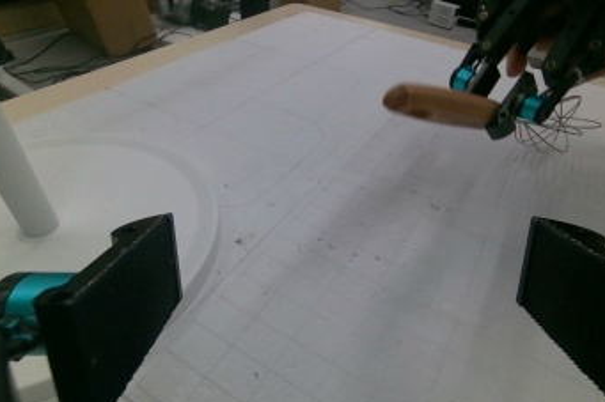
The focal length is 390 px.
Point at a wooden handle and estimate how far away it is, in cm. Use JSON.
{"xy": [439, 105], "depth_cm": 21.5}
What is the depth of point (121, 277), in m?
0.072
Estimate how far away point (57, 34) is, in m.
1.936
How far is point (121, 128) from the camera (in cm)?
33.7
